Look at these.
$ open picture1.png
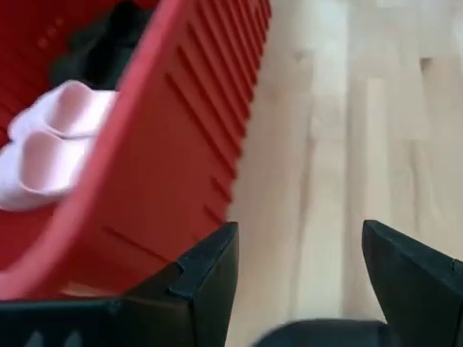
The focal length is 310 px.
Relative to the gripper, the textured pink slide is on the left.
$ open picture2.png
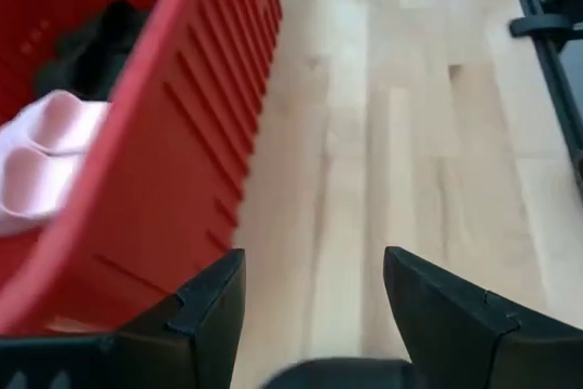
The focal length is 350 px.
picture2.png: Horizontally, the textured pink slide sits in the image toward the left.
